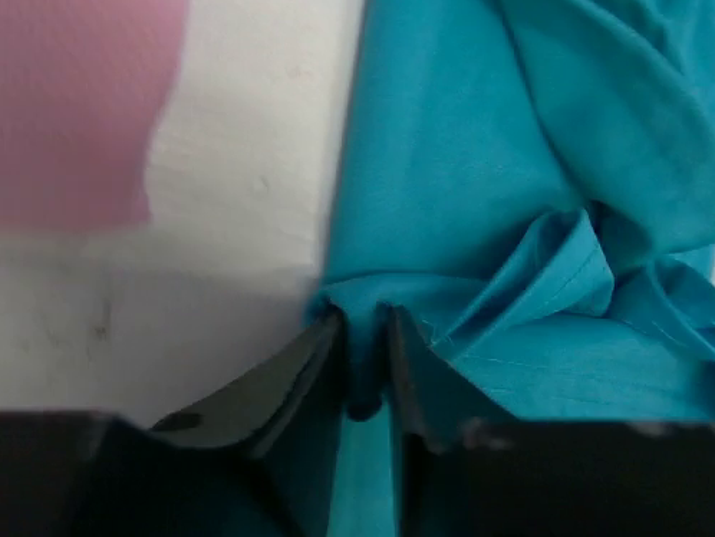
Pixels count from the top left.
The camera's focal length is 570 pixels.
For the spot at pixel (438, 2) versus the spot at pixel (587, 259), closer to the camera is the spot at pixel (438, 2).
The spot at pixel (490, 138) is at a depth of 6.5 inches.
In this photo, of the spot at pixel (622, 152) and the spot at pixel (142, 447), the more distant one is the spot at pixel (622, 152).
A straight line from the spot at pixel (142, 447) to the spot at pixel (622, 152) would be 6.7 inches long.
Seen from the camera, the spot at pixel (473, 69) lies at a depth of 6.3 inches.
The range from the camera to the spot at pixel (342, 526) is 6.2 inches.
